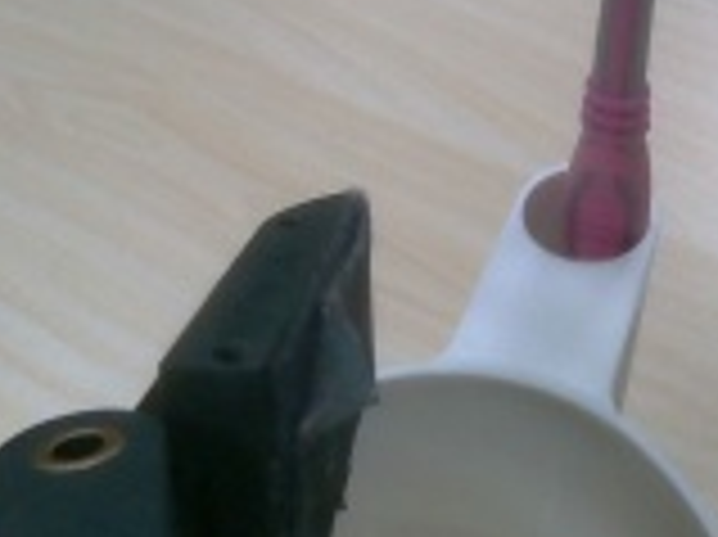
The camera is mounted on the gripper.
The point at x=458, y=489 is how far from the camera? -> From where the picture was taken, the point at x=458, y=489 is about 14.1 cm away.
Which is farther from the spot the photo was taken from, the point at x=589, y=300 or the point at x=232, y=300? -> Ranking the point at x=589, y=300 and the point at x=232, y=300 by depth, the farther comes out as the point at x=589, y=300.
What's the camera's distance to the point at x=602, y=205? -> Looking through the camera, the point at x=602, y=205 is about 13.4 cm away.
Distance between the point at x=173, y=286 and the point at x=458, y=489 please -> The straight-line distance between the point at x=173, y=286 and the point at x=458, y=489 is 15.0 cm.
